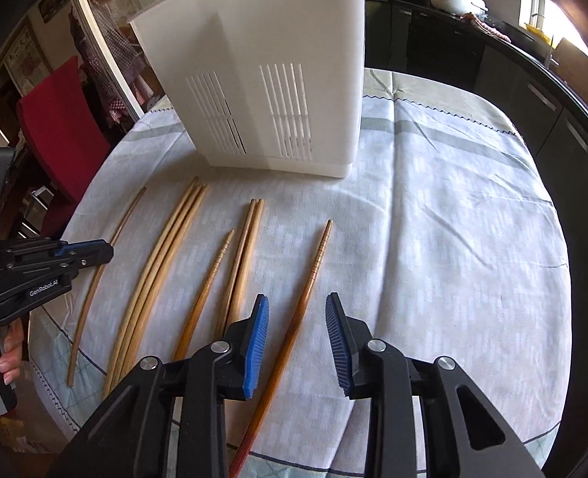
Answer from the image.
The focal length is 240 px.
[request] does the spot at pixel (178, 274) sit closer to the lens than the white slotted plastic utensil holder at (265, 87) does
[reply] no
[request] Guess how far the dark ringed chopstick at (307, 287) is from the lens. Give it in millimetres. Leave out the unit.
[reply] 139
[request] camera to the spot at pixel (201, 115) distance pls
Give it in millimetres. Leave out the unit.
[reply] 148
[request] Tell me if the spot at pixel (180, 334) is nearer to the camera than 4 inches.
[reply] no
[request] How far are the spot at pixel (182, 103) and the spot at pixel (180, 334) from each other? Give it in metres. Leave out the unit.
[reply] 0.163
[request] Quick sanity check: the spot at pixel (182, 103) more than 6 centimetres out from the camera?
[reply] yes
